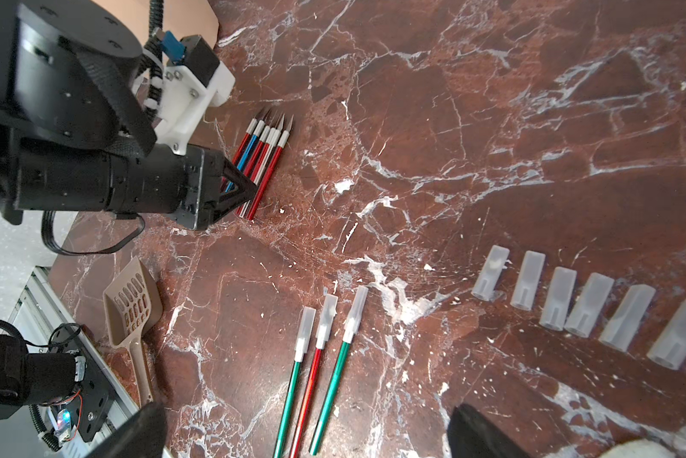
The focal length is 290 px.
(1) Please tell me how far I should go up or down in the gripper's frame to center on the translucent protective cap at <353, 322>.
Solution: 0.082 m down
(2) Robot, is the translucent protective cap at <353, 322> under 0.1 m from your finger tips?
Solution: no
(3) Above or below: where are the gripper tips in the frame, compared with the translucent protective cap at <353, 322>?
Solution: below
